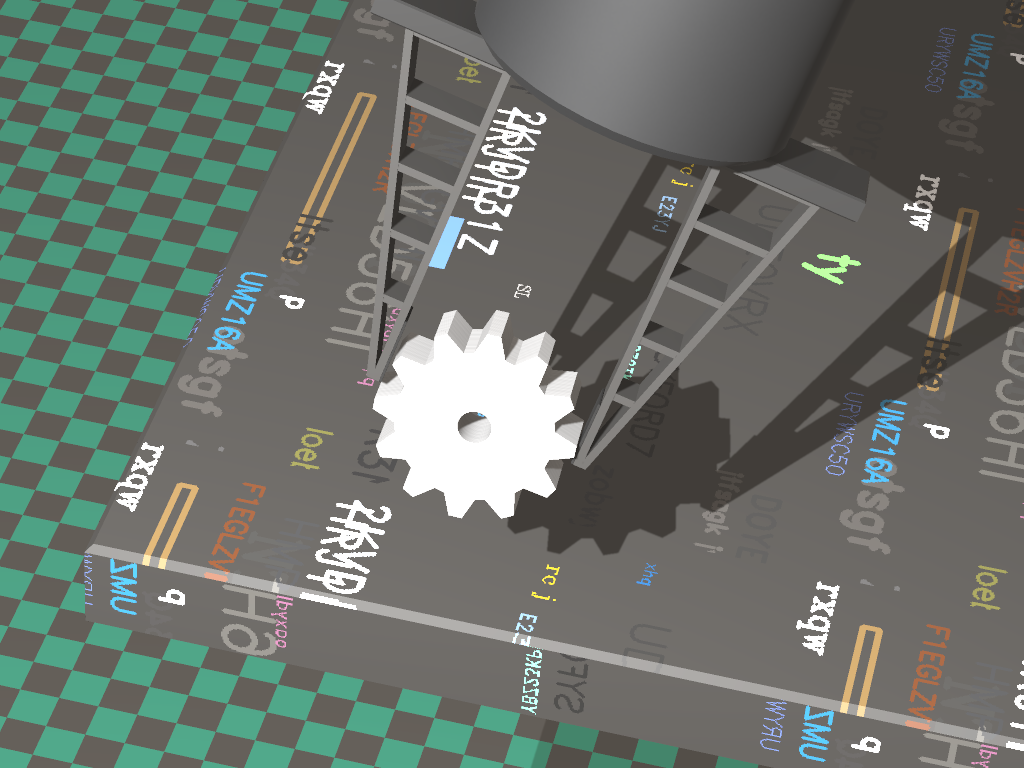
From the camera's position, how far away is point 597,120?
84.6 centimetres

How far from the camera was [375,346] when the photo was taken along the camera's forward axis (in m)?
0.917

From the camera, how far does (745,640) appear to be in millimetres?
1006

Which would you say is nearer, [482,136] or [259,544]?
[482,136]

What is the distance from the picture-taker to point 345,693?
7.580ft

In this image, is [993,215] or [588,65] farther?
[993,215]

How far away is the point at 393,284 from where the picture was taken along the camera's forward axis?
917 mm

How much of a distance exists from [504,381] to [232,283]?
213mm

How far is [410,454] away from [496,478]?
22 mm

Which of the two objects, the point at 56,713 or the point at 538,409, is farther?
the point at 56,713

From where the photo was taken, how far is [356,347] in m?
1.089

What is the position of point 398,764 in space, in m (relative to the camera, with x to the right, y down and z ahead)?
(-0.069, 0.232, 2.267)

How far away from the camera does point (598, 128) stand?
0.848 meters

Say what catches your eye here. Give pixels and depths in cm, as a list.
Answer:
- gear (491,388): 91.4 cm

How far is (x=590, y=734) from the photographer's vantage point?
2.297 m

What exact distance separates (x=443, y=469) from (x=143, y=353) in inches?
64.45

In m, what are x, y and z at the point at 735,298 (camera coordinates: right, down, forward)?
(0.054, -0.021, 0.897)

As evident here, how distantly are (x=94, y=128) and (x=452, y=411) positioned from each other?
1.850 meters
